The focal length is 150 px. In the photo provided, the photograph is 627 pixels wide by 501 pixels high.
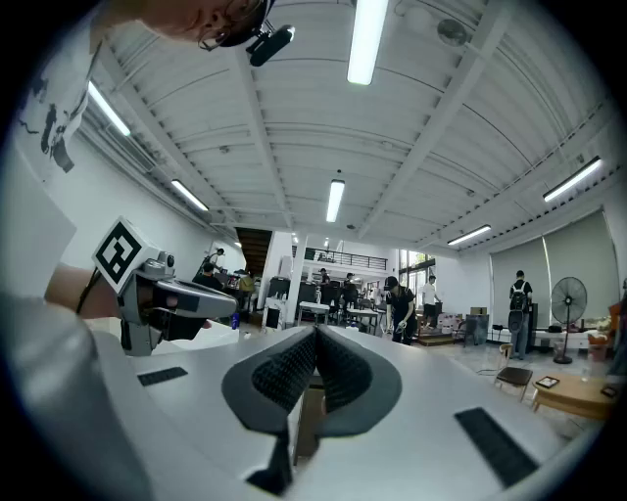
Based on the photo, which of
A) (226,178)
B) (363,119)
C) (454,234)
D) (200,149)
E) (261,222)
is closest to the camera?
(363,119)

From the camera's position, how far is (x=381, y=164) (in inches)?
76.33

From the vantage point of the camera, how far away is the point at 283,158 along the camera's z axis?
2115 mm

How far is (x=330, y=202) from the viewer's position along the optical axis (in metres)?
2.52

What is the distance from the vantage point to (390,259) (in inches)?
253.66

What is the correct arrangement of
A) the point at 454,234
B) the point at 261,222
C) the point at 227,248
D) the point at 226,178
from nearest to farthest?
the point at 226,178 < the point at 454,234 < the point at 261,222 < the point at 227,248

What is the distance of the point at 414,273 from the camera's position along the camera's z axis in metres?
6.44

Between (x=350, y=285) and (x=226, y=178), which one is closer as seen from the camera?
(x=226, y=178)

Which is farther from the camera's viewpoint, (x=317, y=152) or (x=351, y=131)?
(x=317, y=152)

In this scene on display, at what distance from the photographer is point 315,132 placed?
1.62 m

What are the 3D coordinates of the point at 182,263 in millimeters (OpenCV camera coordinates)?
(-4478, 393, 3971)

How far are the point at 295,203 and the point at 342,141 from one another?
191.2 cm

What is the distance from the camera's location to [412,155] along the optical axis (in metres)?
1.53

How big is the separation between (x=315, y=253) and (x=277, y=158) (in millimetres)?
4463

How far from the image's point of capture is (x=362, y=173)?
2.20m

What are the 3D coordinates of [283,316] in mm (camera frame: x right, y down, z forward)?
(-805, 1588, 3427)

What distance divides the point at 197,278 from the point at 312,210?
10.216ft

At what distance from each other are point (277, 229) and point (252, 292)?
2.05 metres

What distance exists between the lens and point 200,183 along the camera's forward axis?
2.62 meters

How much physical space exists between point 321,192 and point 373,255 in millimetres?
4592

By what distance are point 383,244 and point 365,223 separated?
4.146 feet

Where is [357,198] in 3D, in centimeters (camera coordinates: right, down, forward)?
(82.4, -109.3, 285.1)
